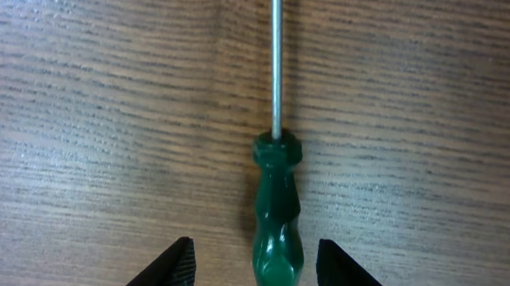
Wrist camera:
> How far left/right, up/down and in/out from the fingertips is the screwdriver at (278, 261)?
It needs 0.8 centimetres right, 0.7 centimetres down and 0.3 centimetres forward.
